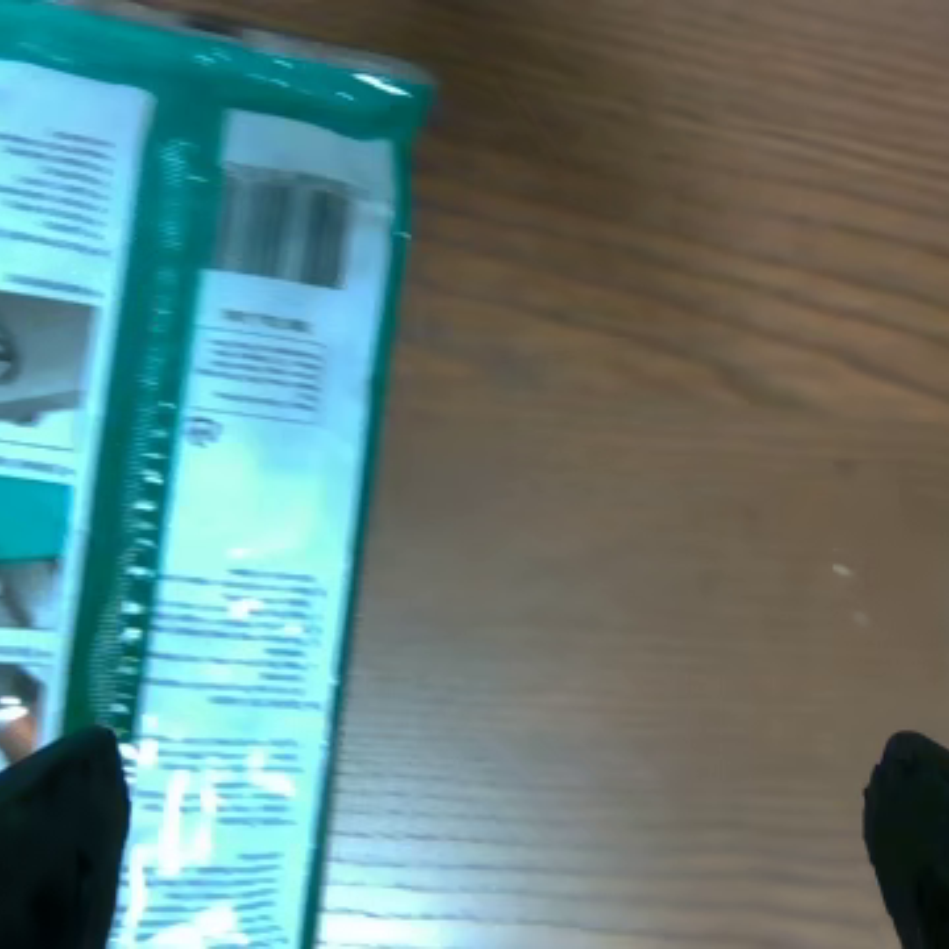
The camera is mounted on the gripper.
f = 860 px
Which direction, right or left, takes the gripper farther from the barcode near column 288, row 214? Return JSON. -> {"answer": "right"}
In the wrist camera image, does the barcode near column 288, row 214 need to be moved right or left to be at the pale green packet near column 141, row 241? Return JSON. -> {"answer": "left"}
